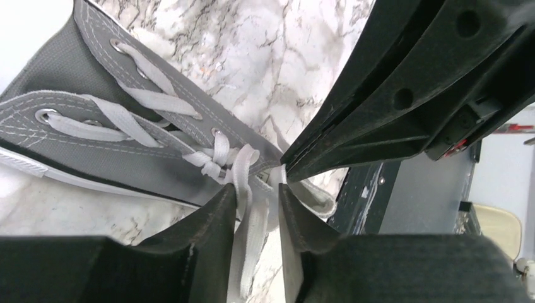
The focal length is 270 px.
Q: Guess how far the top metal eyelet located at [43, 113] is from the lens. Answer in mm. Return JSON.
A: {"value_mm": 118}
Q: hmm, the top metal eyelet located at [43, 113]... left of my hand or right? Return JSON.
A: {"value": "left"}
